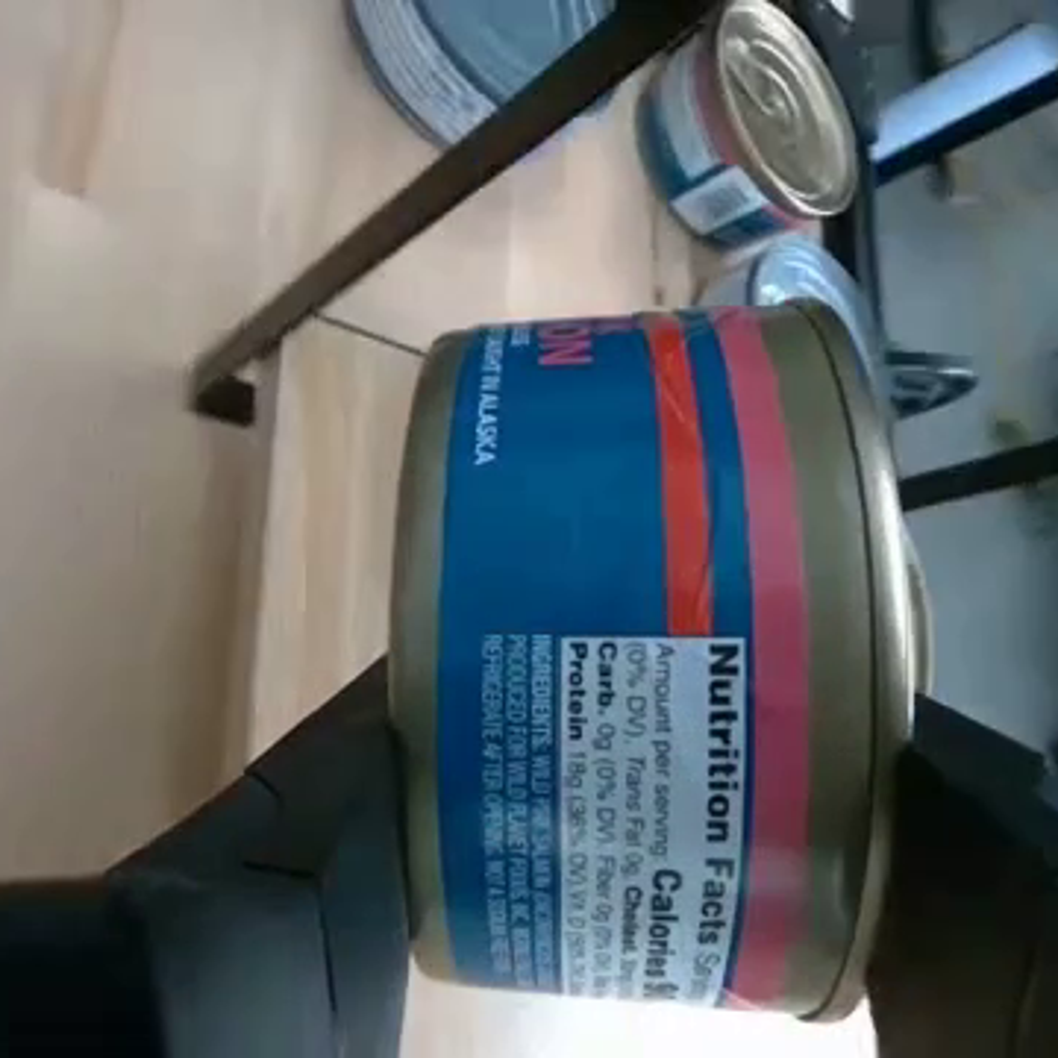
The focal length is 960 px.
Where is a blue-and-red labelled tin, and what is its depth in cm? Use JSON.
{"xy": [653, 650], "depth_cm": 8.1}
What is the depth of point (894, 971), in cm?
8.3
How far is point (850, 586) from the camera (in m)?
0.081
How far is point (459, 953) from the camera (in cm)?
9.0
